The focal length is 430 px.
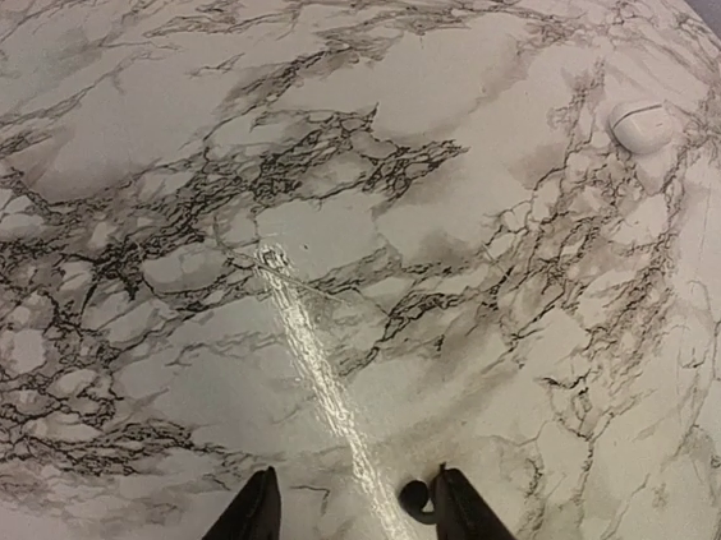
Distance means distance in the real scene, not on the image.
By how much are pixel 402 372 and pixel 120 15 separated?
297 mm

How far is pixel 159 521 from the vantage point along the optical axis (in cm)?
14.8

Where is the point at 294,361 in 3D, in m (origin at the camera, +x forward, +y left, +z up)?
(0.182, 0.028, -0.040)

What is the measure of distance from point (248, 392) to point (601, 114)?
301mm

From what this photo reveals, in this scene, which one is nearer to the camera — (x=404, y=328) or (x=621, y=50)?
(x=404, y=328)

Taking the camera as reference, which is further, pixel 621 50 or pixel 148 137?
pixel 621 50

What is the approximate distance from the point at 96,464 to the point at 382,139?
21.6cm

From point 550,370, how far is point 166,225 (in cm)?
20.2

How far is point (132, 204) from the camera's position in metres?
0.193

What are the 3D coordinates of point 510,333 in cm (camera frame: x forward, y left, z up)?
(20.3, -7.4, -3.2)

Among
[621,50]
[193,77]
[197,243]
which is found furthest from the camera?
[621,50]

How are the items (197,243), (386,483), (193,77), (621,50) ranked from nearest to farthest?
(386,483) < (197,243) < (193,77) < (621,50)

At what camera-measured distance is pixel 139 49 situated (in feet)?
0.747

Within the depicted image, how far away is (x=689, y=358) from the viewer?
0.714ft

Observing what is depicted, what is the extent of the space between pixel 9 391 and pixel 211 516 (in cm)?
11.3

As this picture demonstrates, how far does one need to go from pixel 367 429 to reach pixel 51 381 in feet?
0.480

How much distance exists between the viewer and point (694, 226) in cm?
25.6

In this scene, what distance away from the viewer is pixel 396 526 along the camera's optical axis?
16.4 centimetres

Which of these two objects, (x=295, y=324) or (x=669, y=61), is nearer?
(x=295, y=324)

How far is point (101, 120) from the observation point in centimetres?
20.6

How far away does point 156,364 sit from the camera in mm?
171

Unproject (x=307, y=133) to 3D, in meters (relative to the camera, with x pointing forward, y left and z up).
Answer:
(0.223, 0.028, 0.073)

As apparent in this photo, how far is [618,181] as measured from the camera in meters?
0.253
